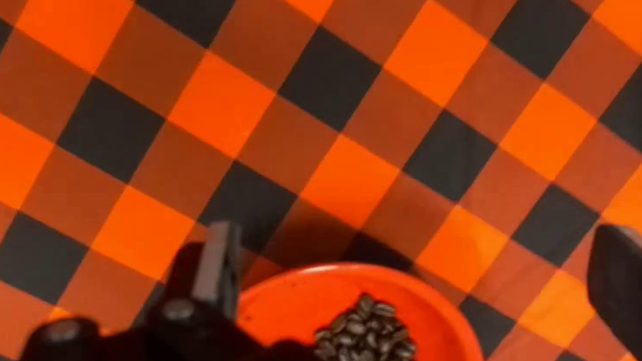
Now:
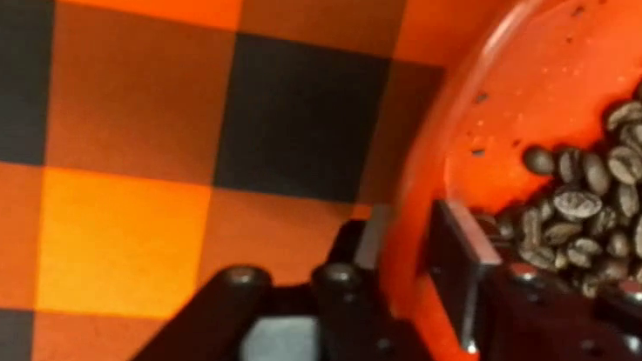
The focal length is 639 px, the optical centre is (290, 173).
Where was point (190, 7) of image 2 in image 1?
[144, 266]
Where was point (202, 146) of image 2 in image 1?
[127, 320]
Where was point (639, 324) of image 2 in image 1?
on the gripper
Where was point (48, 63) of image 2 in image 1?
[77, 268]
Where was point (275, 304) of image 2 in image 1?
on the gripper
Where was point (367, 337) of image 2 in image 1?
on the gripper
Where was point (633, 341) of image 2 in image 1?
on the gripper
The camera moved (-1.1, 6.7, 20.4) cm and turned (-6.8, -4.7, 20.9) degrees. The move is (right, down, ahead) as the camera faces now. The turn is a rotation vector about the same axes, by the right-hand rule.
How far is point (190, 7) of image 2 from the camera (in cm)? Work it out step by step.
In image 1: (144, 266)
Lens distortion: small
Without the rotation = (144, 266) rotated by (6.8, 4.7, -20.9) degrees = (227, 226)
Shift in y = 226 - 7 = 219 px
Pixels from centre = 226 - 173 = 53 px
Depth = (focal length * move down - pixels from centre * move ahead) / shift = (639 * 6.7 - 53 * 20.4) / 219 = (4281.3 - 1081.2) / 219 = 3200.1 / 219 = 14.6 cm
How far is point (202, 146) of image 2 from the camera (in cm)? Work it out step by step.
In image 1: (127, 320)
Lens distortion: small
Without the rotation = (127, 320) rotated by (6.8, 4.7, -20.9) degrees = (231, 279)
Shift in y = 279 - 146 = 133 px
Pixels from centre = 279 - 173 = 106 px
Depth = (focal length * move down - pixels from centre * move ahead) / shift = (639 * 6.7 - 106 * 20.4) / 133 = (4281.3 - 2162.4) / 133 = 2118.9 / 133 = 15.9 cm
